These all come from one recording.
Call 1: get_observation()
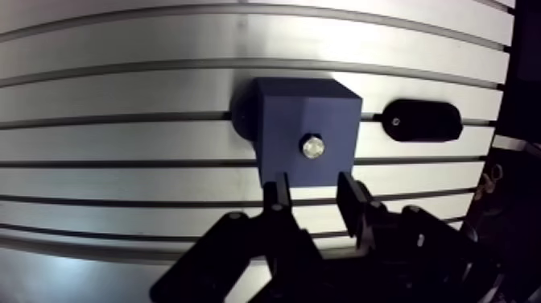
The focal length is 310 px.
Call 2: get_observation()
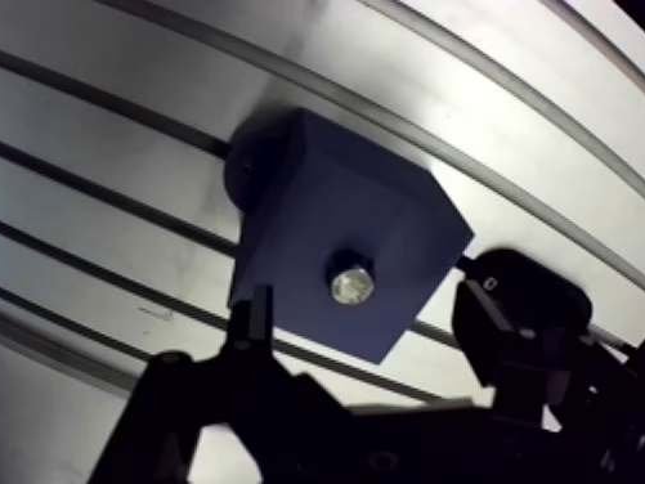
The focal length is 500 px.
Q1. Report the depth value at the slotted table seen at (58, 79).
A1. 8.6 inches

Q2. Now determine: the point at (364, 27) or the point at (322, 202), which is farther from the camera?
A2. the point at (364, 27)

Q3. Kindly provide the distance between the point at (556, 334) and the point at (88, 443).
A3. 13.3 inches

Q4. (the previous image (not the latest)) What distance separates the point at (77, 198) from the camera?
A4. 12.3 inches

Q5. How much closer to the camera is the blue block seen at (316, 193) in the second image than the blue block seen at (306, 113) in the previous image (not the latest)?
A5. 1.7 inches

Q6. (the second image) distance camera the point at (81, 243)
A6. 10.2 inches

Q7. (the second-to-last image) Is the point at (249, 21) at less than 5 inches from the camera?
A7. no

